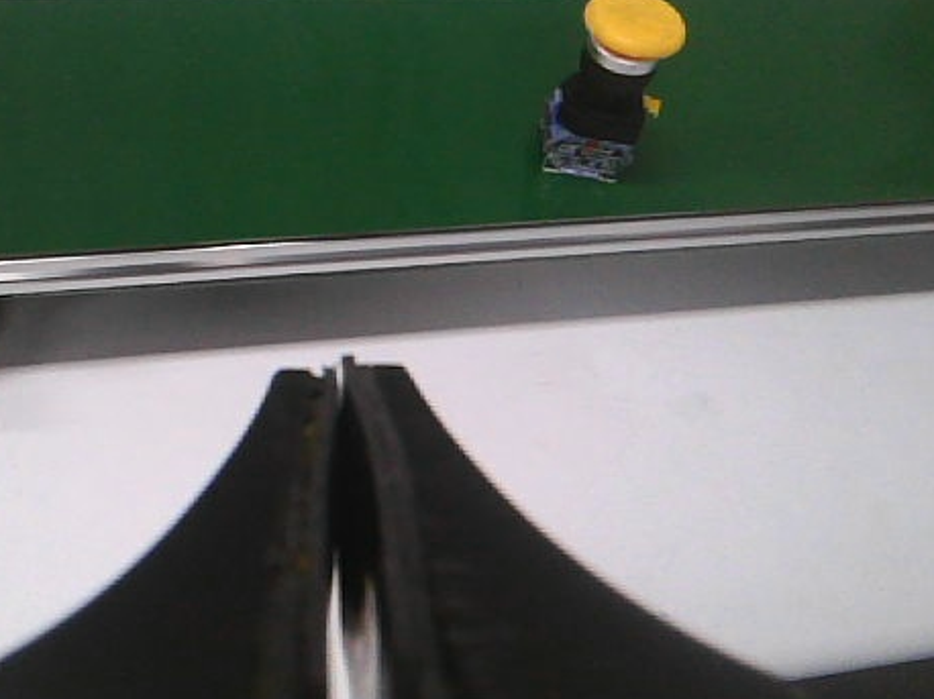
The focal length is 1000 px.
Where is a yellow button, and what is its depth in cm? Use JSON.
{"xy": [633, 23], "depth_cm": 38.5}
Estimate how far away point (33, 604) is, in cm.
34.7
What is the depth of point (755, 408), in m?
0.433
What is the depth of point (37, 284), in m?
0.365
